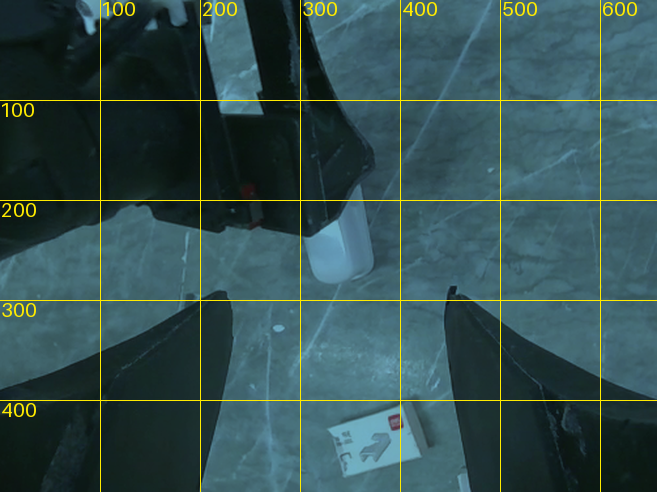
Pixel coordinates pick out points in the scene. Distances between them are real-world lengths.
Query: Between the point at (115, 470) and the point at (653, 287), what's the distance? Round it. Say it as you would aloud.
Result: Twenty-seven centimetres.
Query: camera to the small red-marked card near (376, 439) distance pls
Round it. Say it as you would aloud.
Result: Thirty centimetres.
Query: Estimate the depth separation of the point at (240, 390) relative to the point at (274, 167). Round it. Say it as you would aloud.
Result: Fifteen centimetres.
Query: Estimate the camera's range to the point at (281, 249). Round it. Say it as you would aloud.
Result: Thirty-five centimetres.
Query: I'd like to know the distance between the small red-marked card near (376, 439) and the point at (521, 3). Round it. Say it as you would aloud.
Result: Twenty-seven centimetres.
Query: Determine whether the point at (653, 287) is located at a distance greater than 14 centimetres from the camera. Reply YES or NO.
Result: YES.
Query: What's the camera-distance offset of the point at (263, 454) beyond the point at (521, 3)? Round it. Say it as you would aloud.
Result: Seven centimetres.
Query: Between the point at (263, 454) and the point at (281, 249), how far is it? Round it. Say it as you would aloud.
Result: Fourteen centimetres.
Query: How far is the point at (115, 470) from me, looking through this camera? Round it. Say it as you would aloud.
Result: Eight centimetres.
